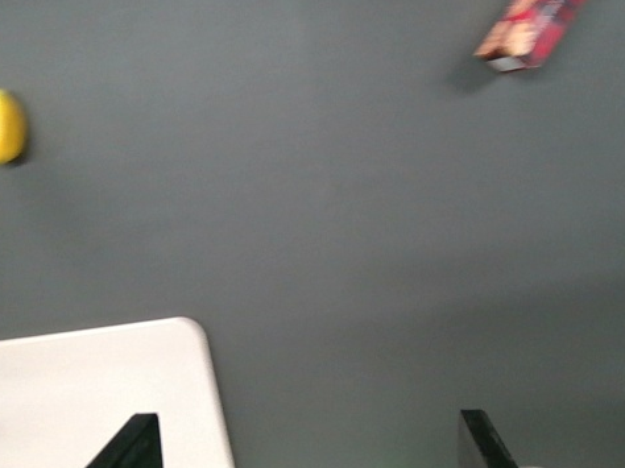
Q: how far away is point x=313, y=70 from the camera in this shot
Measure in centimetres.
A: 53.8 centimetres.
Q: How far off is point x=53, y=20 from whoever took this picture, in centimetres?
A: 53.7 centimetres or so.
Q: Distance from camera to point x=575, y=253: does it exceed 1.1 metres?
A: No
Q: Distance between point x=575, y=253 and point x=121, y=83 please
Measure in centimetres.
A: They're about 53.1 centimetres apart.
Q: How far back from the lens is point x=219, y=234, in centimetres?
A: Point x=219, y=234 sits about 59.0 centimetres away.
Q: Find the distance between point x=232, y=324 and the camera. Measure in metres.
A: Roughly 0.618 metres from the viewpoint.
